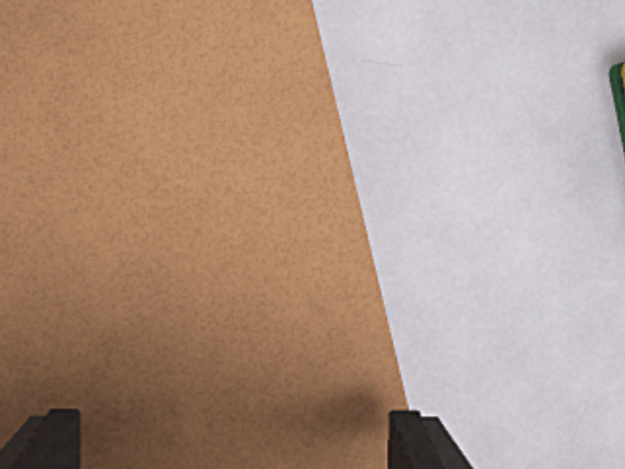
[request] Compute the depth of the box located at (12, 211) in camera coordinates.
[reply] 14.7 centimetres
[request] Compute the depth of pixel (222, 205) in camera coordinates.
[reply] 15.6 centimetres
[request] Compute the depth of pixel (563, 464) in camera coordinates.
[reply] 25.7 centimetres
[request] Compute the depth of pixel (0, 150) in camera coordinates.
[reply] 14.6 centimetres
